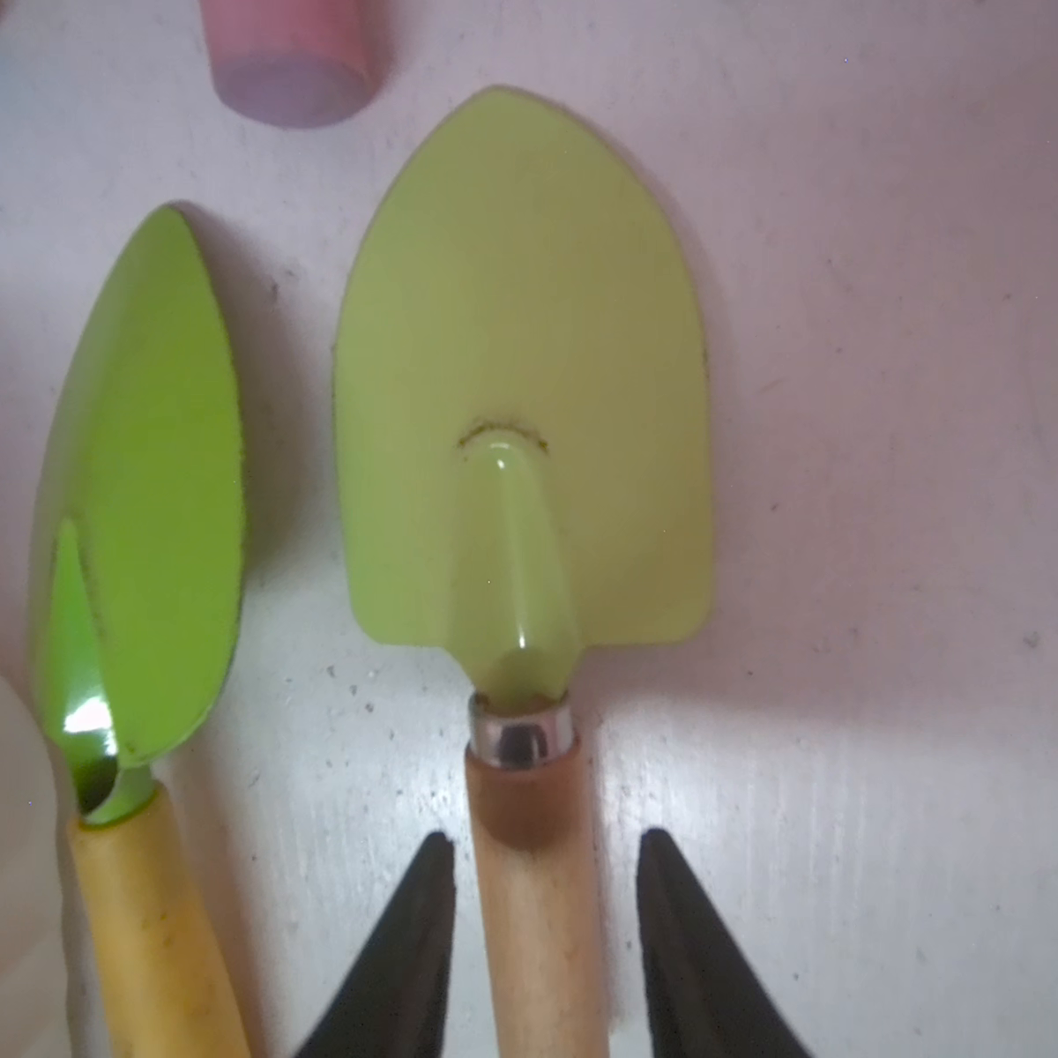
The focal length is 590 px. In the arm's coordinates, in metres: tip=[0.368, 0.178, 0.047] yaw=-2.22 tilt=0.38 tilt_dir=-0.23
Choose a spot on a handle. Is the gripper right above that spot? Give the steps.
Handle: pixel (168, 997)
Going straight down, the gripper lands at: (555, 826)
Error right in the picture ~ -0.081 m
Error up in the picture ~ -0.044 m
Picture right, in the arm's axes = (cos(yaw), sin(yaw)) = (cos(-2.22), sin(-2.22)) = (-0.605, -0.797)
Picture up, in the arm's axes = (-sin(yaw), cos(yaw)) = (0.797, -0.605)
Move = error right * picture right + error up * picture up = -0.081 * (-0.605, -0.797) + (-0.044) * (0.797, -0.605) = (0.014, 0.091) m
Target = tip + move = (0.368, 0.178) + (0.014, 0.091) = (0.382, 0.269) m
Length of the move = sqrt(0.014**2 + 0.091**2) = 0.092 m
Lined up (within 0.02 m)? 0.092 >= 0.02, so no
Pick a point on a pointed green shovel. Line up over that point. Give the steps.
Pointed green shovel: pixel (521, 358)
Going straight down, the gripper lands at: (555, 826)
Error right in the picture ~ -0.009 m
Error up in the picture ~ 0.078 m
Picture right, in the arm's axes = (cos(yaw), sin(yaw)) = (cos(-2.22), sin(-2.22)) = (-0.605, -0.797)
Picture up, in the arm's axes = (-sin(yaw), cos(yaw)) = (0.797, -0.605)
Move = error right * picture right + error up * picture up = -0.009 * (-0.605, -0.797) + 0.078 * (0.797, -0.605) = (0.068, -0.040) m
Target = tip + move = (0.368, 0.178) + (0.068, -0.040) = (0.436, 0.138) m
Length of the move = sqrt(0.068**2 + (-0.040)**2) = 0.079 m
Lined up before the move (within 0.02 m)? 0.079 >= 0.02, so no
